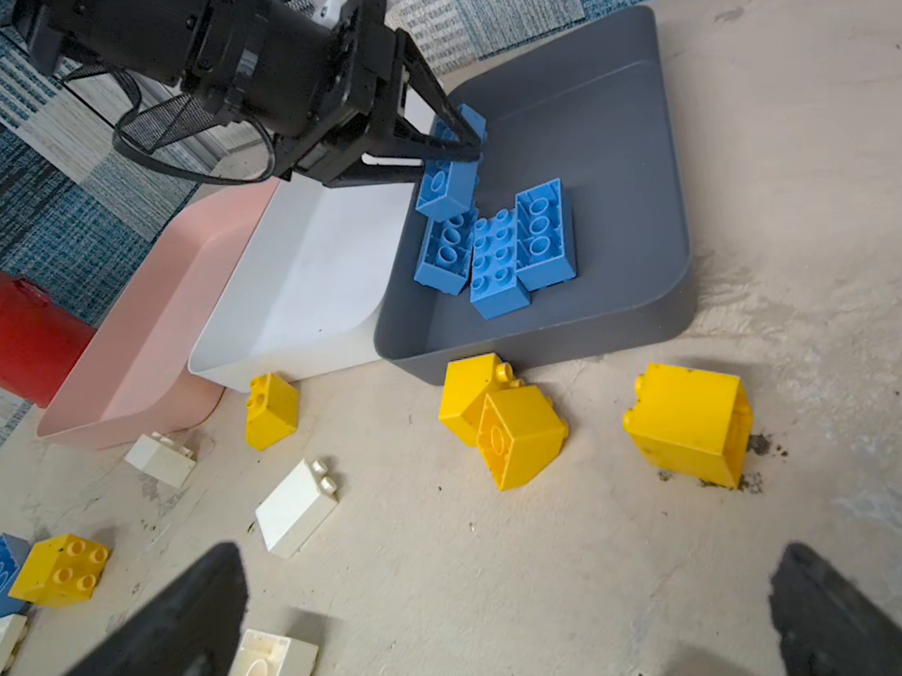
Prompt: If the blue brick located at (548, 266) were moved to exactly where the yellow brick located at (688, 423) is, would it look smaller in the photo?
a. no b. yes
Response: a. no

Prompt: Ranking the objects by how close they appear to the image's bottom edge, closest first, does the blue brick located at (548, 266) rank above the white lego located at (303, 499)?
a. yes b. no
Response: b. no

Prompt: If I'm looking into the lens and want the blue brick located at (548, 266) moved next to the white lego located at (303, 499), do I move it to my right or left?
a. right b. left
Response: a. right

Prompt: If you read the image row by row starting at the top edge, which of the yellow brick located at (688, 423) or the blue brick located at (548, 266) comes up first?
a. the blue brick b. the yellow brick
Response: a. the blue brick

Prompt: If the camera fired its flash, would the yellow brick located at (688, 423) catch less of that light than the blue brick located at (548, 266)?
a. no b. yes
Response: a. no

